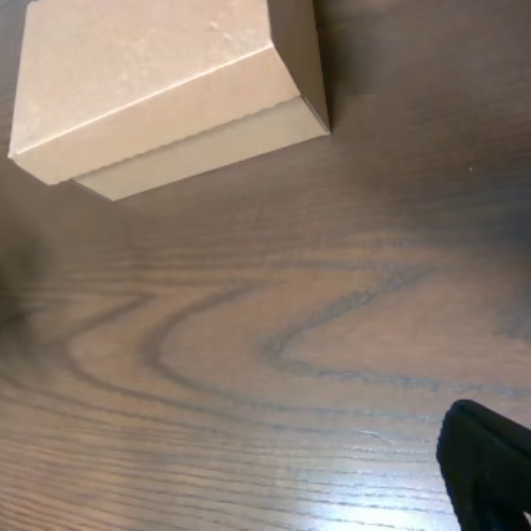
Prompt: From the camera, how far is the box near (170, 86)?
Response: 25.8 cm

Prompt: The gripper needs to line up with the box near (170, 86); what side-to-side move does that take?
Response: 2.3 cm to the left

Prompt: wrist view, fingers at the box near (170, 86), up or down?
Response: Up

